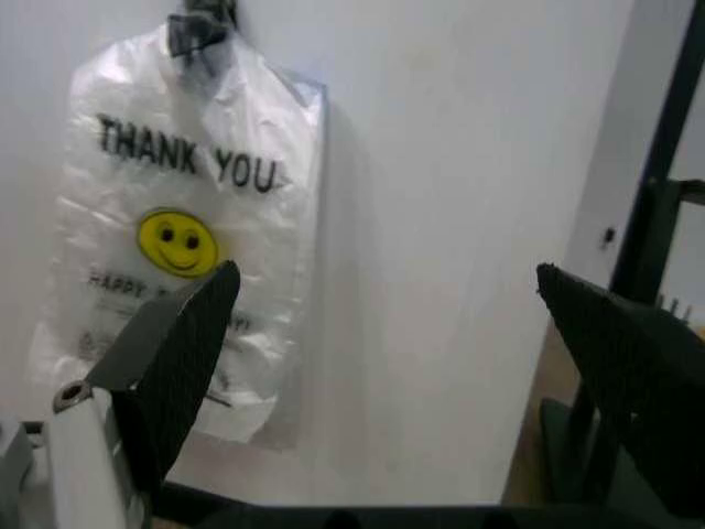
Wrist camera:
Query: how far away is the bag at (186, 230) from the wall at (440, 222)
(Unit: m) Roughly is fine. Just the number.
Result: 0.33
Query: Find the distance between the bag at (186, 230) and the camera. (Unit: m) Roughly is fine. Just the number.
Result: 0.45
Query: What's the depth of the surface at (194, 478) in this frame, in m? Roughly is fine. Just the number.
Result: 0.58
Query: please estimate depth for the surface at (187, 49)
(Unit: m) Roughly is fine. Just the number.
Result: 0.43
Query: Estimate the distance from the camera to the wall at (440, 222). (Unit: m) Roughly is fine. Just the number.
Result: 0.49
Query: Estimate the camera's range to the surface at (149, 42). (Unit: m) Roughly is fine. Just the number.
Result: 0.45
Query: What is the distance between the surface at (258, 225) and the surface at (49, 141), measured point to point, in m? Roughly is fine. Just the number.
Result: 0.34
